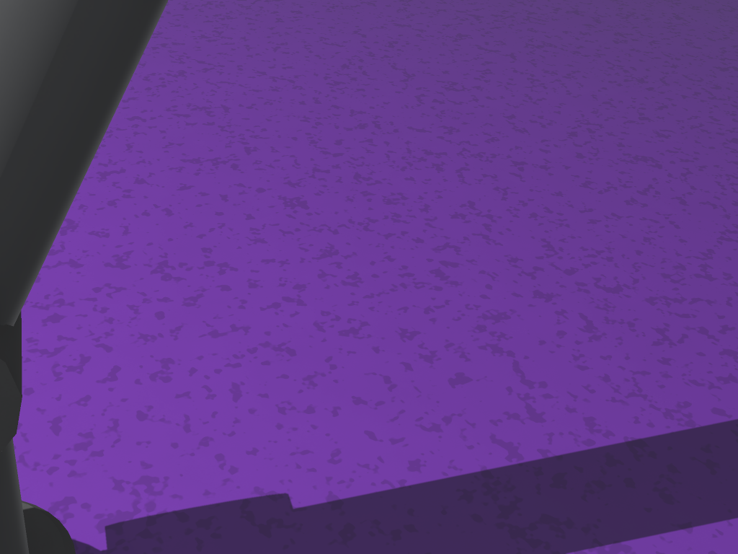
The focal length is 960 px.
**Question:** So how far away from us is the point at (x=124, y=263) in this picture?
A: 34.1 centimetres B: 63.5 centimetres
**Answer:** B

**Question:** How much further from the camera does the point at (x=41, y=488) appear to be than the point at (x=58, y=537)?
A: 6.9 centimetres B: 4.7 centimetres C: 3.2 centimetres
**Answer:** A

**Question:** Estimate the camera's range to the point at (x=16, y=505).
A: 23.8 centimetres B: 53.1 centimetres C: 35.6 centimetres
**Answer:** C

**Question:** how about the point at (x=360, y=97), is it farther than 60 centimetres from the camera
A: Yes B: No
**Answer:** A

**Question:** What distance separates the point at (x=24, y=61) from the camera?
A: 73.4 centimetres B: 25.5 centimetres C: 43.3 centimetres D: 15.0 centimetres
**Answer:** B

